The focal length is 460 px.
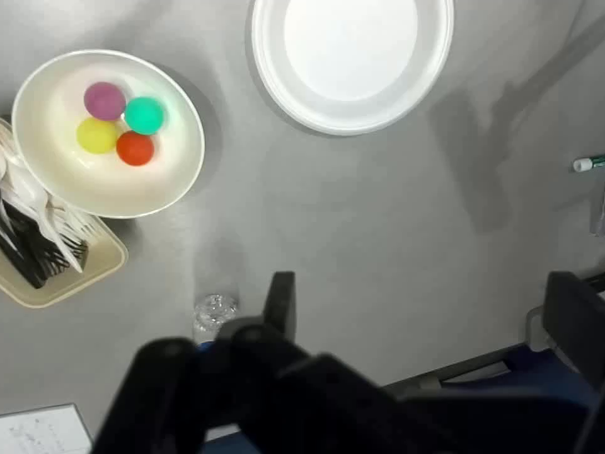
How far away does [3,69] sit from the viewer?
49.1 cm

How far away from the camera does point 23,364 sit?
68.3 centimetres

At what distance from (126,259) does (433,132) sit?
41.6 cm

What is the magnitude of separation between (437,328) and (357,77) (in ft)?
1.487

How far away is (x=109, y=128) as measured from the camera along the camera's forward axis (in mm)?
504

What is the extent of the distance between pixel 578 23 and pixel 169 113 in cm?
49.9

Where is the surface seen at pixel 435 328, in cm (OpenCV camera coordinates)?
(22.7, 17.3, 77.9)

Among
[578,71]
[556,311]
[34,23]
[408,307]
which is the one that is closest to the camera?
[556,311]

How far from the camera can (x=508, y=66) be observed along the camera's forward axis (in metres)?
0.564

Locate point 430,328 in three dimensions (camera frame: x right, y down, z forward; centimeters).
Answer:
(21.8, 17.3, 77.7)

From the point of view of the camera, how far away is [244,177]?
58.7 centimetres

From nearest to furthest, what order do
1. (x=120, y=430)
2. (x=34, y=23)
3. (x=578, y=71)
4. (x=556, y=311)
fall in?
(x=120, y=430), (x=556, y=311), (x=34, y=23), (x=578, y=71)

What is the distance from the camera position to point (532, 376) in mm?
813

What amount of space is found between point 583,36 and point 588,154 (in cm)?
17.2

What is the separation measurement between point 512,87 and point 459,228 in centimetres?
21.1

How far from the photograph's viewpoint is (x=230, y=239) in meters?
0.631

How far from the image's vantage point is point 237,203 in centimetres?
60.6

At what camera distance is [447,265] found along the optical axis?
715 millimetres

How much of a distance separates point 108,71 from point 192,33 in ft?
0.313

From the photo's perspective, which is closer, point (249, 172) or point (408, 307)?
point (249, 172)

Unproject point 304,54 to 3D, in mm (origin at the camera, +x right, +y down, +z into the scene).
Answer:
(2, -194, 521)

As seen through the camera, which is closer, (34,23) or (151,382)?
(151,382)

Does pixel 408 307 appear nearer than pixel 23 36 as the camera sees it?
No
